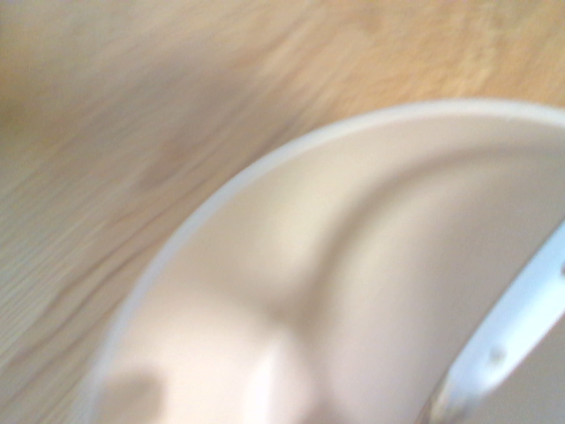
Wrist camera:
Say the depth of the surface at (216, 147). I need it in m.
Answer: 0.236 m
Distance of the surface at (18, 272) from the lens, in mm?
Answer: 241 mm
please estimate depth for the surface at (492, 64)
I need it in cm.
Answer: 22.4 cm
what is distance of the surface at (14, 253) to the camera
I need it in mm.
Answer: 242 mm
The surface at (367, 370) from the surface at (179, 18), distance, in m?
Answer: 0.175 m
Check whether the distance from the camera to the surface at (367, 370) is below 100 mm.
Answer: nope
